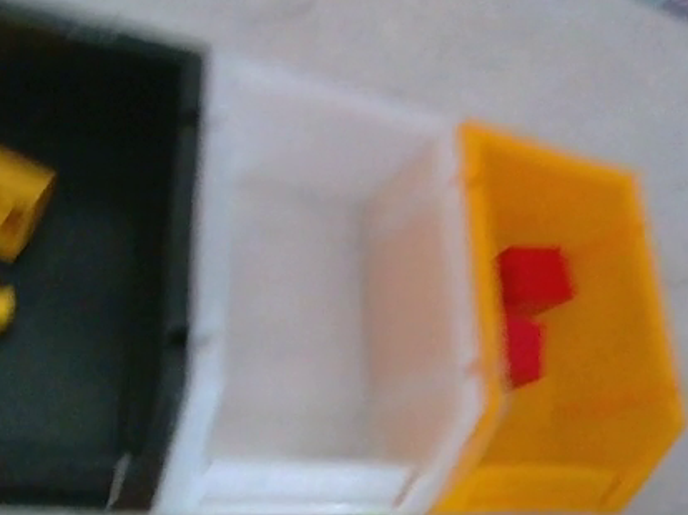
less depth (the black bin at column 44, row 384 vs the surface at column 609, row 190): The black bin at column 44, row 384
the surface at column 50, row 97 depth from viewpoint: 0.276 m
camera depth of the surface at column 393, row 263: 0.331 m
the surface at column 461, row 462 z-depth: 0.274 m
Distance (the black bin at column 44, row 384, the surface at column 50, row 97): 0.121 m
the surface at column 98, row 240 depth value: 0.295 m
